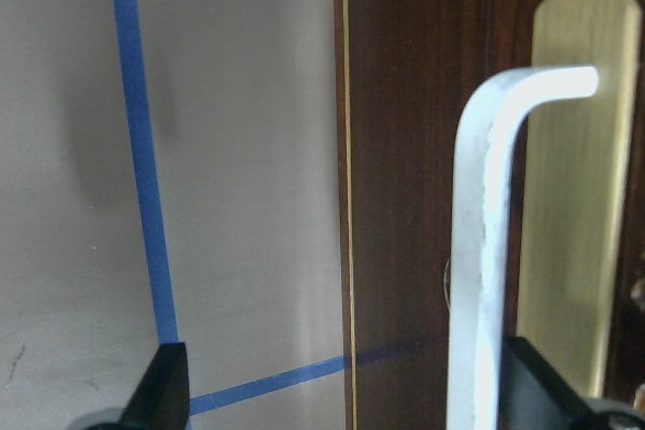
To aim the TCP right at the pale bent metal handle located at [483, 233], is that up or down in the image? Answer: Up
Looking at the image, is the tall brass plate located at [581, 177] situated on the gripper's left or right? Answer: Right
Let me know the depth of the pale bent metal handle located at [483, 233]. Answer: 13.0 centimetres
how far r the fingers from the drawer located at [406, 177] Answer: 8.5 centimetres
Horizontal alignment with the pale bent metal handle located at [483, 233] requires moving which way, left or right? Answer: Right
Need the vertical delta between the gripper's pointing axis and the tall brass plate located at [581, 177] in end-effector coordinates. Answer: 5.9 centimetres up
